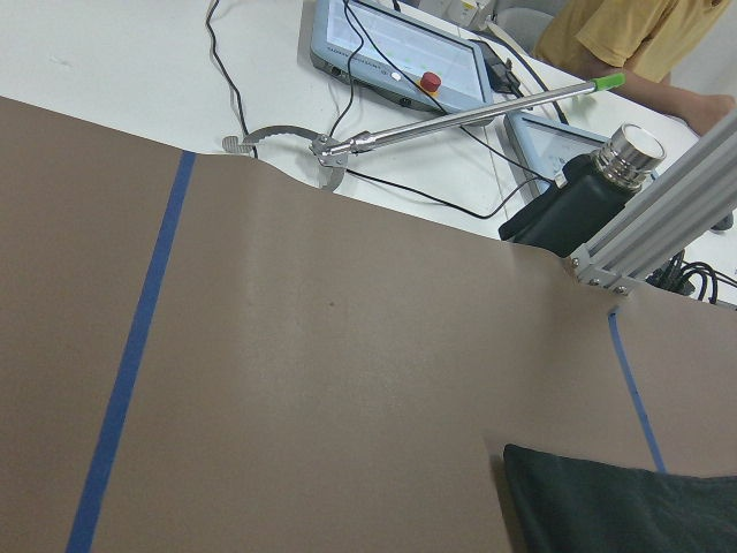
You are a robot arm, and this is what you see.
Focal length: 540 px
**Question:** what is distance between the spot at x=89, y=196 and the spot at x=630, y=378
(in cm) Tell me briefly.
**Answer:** Looks like 45.4cm.

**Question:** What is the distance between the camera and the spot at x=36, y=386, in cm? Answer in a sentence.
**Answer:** It's about 28.0cm away.

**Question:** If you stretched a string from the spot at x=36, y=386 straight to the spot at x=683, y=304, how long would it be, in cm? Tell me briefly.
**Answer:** Best guess: 58.8cm.

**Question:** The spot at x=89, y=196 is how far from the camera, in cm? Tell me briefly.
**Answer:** Estimated at 35.9cm.

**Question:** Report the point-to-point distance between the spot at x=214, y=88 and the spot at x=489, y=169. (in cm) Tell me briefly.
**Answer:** About 39.2cm.

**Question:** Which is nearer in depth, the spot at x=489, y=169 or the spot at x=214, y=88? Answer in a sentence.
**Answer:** The spot at x=214, y=88 is nearer the lens.

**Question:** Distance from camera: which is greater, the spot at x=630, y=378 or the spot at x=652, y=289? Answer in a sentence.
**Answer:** I think the spot at x=652, y=289.

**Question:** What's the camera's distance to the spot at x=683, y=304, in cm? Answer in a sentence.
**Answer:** It's about 57.1cm away.

